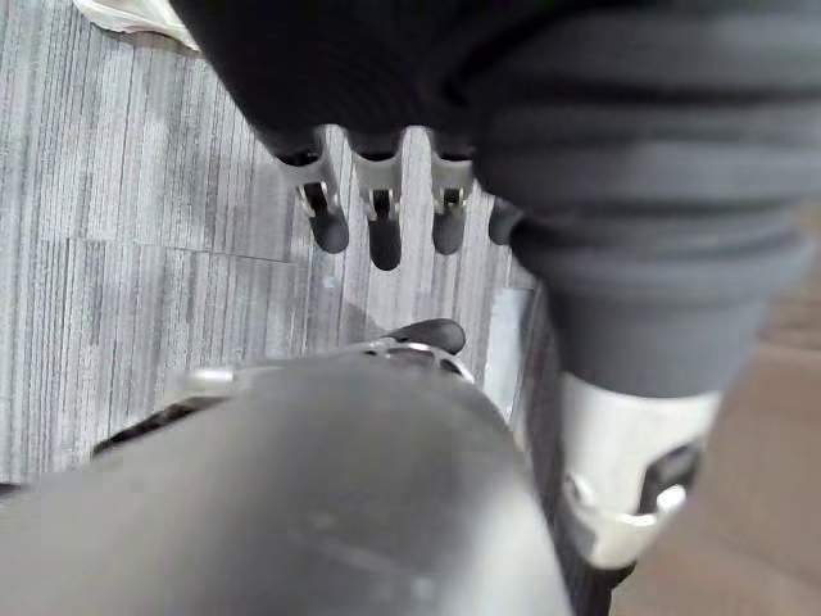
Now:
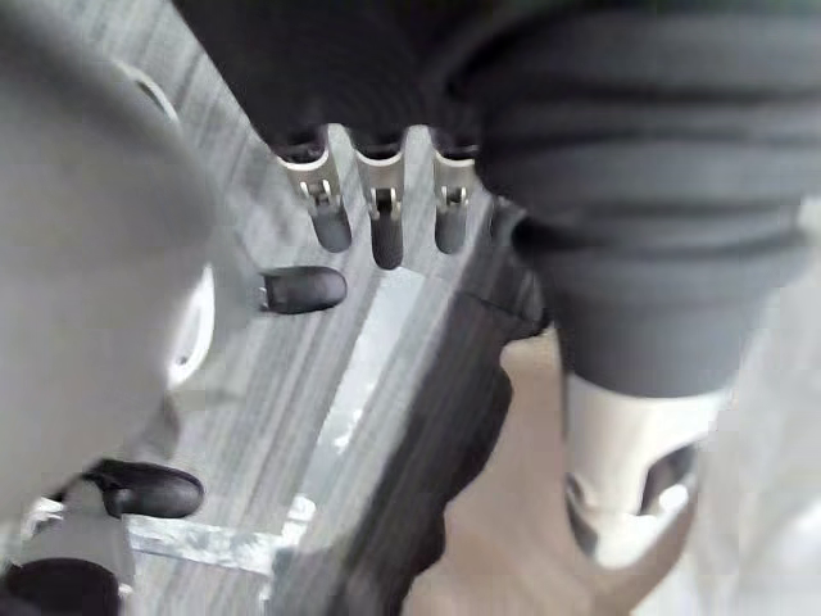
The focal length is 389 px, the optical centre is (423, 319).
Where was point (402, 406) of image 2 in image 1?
hidden
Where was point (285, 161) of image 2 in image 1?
on the gripper
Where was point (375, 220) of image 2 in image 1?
on the gripper
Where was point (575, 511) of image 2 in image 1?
on the gripper
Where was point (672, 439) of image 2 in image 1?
on the gripper
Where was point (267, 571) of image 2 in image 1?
out of view
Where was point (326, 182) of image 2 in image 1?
on the gripper
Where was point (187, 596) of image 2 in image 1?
out of view
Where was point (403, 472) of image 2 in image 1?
hidden
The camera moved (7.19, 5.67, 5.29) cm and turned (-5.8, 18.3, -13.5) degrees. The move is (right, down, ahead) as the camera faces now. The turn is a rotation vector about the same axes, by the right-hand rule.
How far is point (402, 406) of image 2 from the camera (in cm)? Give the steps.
Same point in image 1: hidden, so can't triangulate
Depth by eye ≈ 65.0 cm
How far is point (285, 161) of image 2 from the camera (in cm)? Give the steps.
Same point in image 1: it moves with the camera, so can't triangulate
Depth by eye ≈ 12.6 cm
